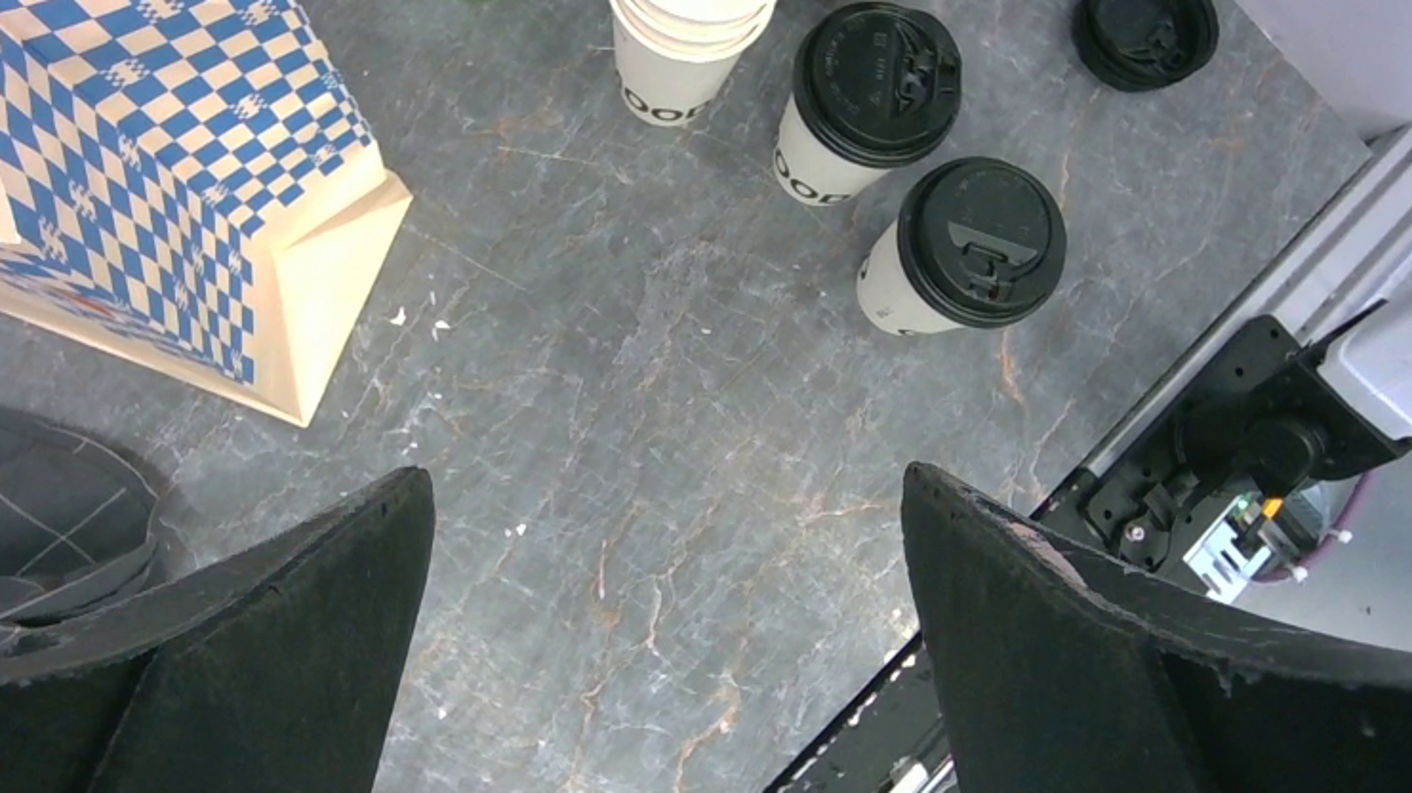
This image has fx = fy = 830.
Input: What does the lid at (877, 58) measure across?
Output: About 8.4 cm across.
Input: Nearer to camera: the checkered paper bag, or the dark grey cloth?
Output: It's the checkered paper bag.
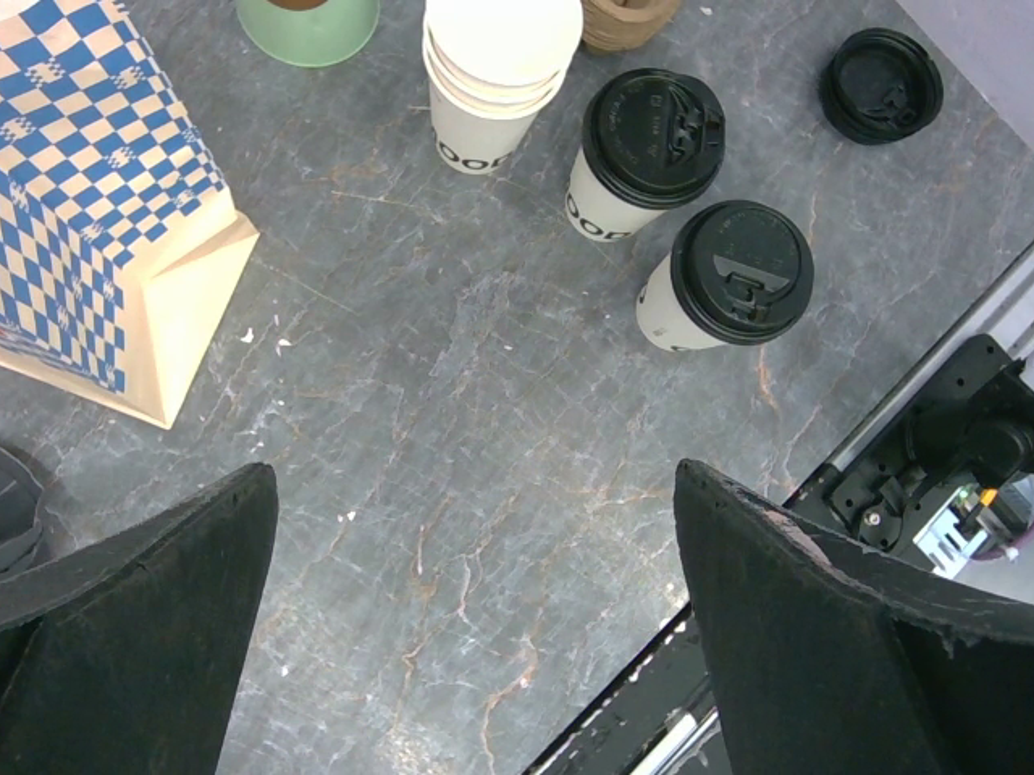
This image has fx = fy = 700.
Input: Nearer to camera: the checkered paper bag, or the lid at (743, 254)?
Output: It's the checkered paper bag.
